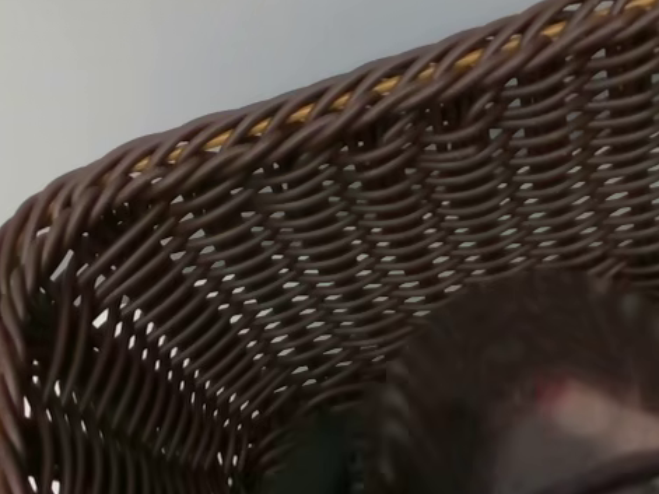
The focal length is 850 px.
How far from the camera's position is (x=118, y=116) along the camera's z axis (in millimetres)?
277

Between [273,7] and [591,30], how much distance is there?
114 mm

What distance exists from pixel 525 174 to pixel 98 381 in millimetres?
115

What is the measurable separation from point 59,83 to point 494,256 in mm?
137

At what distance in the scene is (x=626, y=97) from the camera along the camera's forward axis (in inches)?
7.99

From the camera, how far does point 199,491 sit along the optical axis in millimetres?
224

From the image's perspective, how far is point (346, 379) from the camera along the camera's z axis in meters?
0.251

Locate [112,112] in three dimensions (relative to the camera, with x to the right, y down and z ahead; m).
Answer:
(-0.069, -0.043, 0.275)

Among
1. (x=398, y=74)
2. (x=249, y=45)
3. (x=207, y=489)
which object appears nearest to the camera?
(x=398, y=74)

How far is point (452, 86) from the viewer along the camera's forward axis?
193mm

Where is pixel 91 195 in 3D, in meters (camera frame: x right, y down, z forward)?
(-0.055, -0.012, 0.199)

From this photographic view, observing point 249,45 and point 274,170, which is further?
point 249,45

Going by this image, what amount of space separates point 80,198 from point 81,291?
0.072 ft

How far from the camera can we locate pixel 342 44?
0.935 feet

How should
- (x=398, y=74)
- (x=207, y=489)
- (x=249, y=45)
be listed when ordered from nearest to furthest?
(x=398, y=74), (x=207, y=489), (x=249, y=45)

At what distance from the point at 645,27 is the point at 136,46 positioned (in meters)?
0.147

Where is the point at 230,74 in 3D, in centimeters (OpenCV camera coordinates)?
(-3.3, -5.7, 28.3)

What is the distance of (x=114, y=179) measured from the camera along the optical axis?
0.200 m

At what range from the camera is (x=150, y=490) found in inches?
8.08

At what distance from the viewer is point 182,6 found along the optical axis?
0.254 meters

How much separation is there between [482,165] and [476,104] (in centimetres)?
1.9

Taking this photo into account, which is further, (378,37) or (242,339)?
(378,37)

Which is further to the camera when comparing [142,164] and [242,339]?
[242,339]
